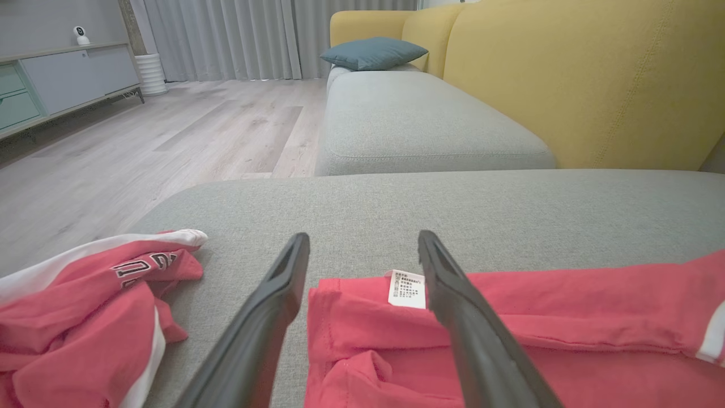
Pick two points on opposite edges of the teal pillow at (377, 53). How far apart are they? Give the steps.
Physical size ≈ 64.8 cm
Edge pixels: (321, 55), (427, 52)
Size in the image = √((427 - 321)² + (55 - 52)²) = 106 px
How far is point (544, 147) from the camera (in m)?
0.652
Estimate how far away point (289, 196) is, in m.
0.388
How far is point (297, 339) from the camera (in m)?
0.206
